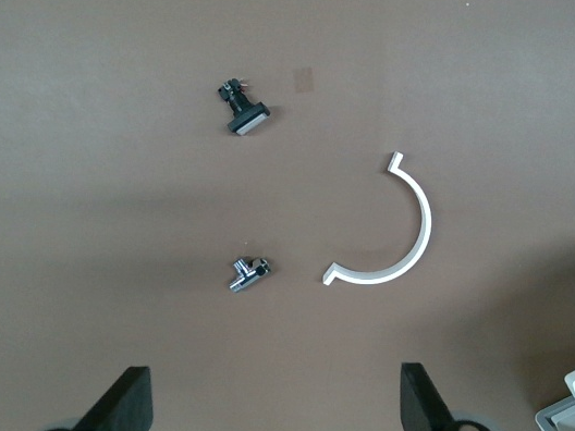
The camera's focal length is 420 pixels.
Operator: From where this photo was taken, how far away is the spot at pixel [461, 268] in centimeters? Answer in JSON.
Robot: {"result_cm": 55.6}
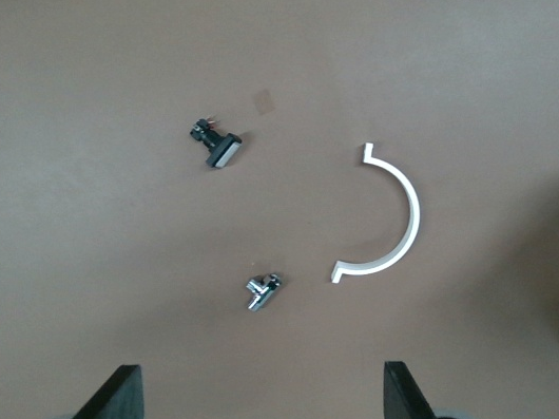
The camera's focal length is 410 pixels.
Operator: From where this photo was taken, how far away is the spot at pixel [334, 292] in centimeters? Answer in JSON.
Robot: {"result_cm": 58.2}
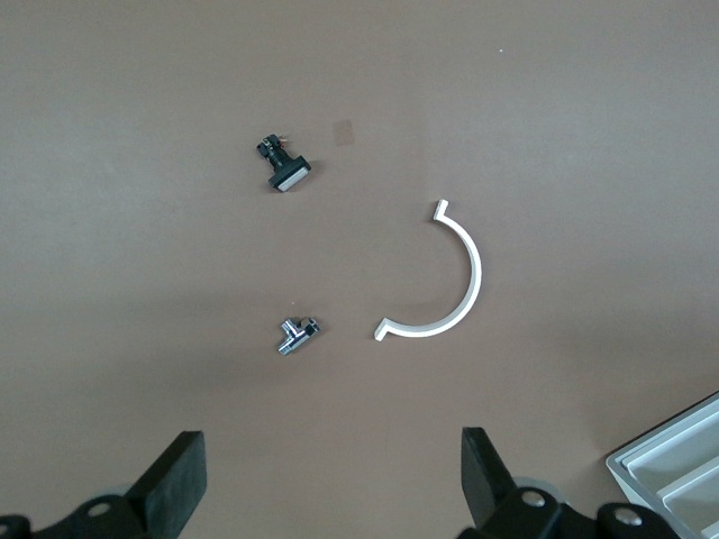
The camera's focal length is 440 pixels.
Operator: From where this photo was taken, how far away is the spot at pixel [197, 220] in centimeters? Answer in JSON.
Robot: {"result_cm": 55.2}
